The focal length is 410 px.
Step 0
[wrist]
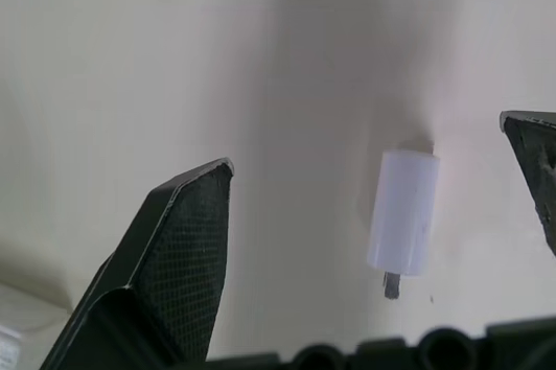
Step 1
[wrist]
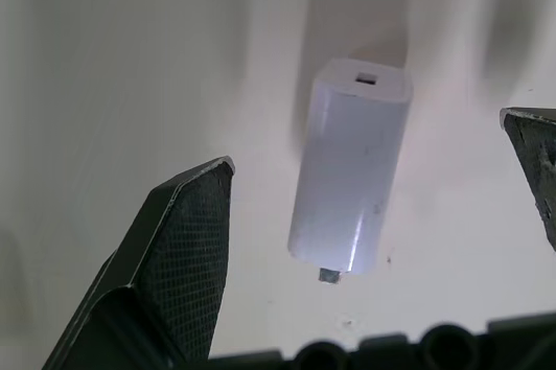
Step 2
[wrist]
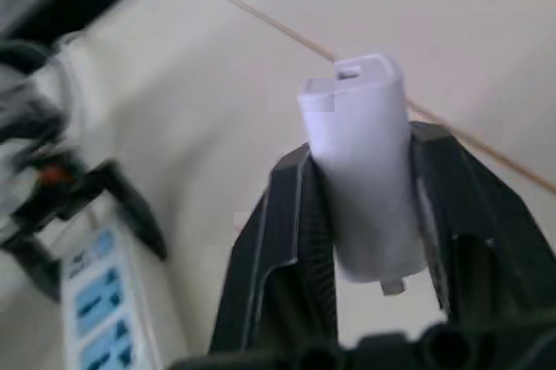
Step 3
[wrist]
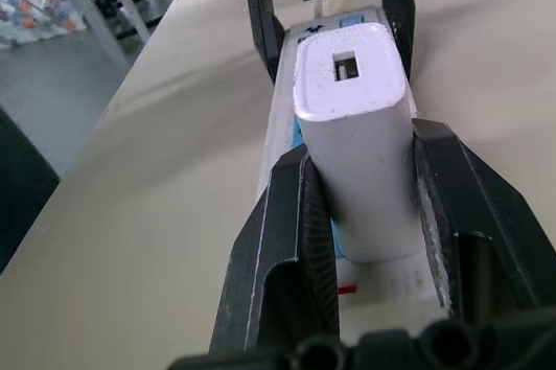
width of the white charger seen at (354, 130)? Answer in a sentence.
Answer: A gripper closing on the white charger seen at (354, 130) needs an opening of about 2.1 cm.
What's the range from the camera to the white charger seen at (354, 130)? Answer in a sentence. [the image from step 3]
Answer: The range from the camera to the white charger seen at (354, 130) is 7.9 cm.
